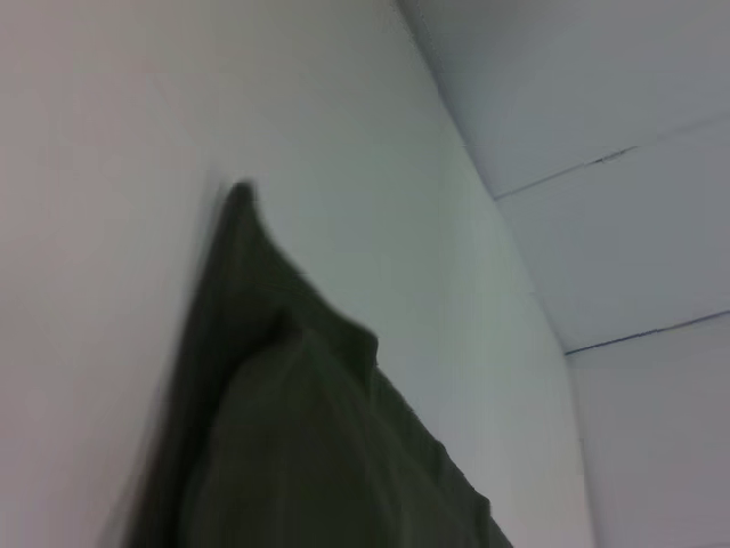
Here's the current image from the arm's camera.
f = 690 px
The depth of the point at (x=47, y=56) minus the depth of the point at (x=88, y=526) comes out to 2 inches.
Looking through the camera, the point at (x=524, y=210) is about 41 inches away.
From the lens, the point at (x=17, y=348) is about 8 inches away.
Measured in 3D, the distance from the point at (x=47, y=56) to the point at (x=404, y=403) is 12 inches.
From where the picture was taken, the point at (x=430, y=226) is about 27 inches away.
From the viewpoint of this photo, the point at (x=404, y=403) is 19 inches away.
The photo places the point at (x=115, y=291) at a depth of 10 inches.
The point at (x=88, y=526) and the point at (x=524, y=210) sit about 36 inches from each other.
